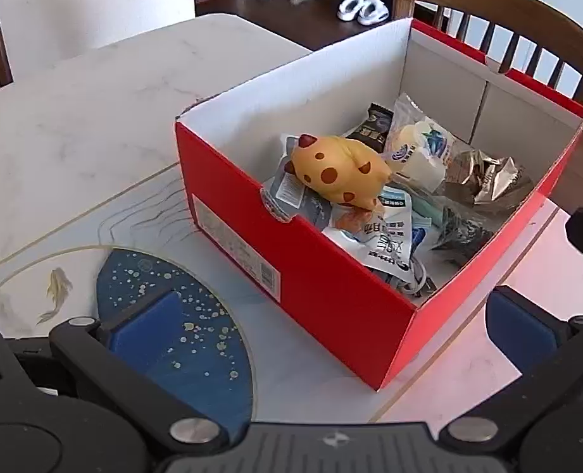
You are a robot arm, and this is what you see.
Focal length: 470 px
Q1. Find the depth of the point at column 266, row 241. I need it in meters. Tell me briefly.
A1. Roughly 0.306 m from the viewpoint.

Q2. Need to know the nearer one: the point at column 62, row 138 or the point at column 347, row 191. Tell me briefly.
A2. The point at column 347, row 191 is closest.

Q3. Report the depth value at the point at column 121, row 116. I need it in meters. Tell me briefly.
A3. Depth: 0.498 m.

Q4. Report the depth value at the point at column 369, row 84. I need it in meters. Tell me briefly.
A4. Somewhere near 0.459 m.

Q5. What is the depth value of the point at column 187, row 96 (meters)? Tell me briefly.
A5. Estimated at 0.524 m.

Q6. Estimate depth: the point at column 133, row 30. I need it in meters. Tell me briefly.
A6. Somewhere near 1.260 m.

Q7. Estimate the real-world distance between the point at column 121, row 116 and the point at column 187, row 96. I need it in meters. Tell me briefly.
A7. It comes to 0.080 m.

